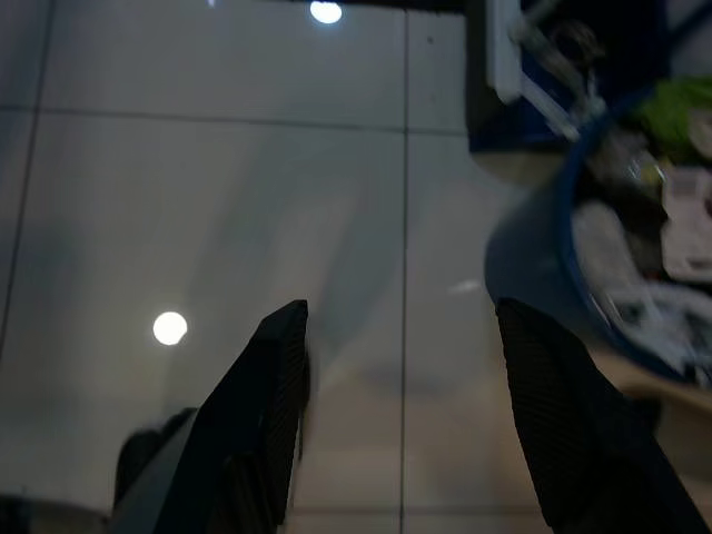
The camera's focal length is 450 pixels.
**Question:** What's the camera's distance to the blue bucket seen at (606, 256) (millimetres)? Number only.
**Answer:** 422

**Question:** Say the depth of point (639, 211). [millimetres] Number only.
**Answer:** 422

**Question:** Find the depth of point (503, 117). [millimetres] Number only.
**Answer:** 663

